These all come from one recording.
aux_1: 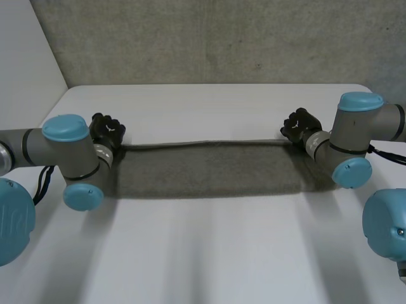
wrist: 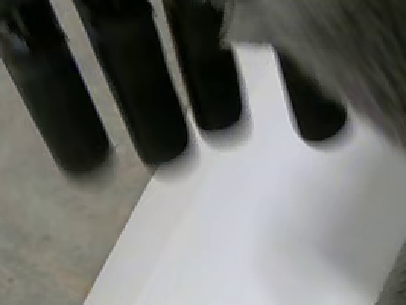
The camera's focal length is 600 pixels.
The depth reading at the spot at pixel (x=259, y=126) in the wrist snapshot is 0.357 m.
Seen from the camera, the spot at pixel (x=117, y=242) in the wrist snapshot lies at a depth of 0.555 m.
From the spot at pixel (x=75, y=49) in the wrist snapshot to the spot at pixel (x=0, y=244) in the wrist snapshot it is 0.183 m.
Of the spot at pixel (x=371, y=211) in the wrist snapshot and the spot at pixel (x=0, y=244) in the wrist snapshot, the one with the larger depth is the spot at pixel (x=0, y=244) in the wrist snapshot.
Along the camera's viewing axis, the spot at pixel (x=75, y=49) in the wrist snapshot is 0.525 m out.
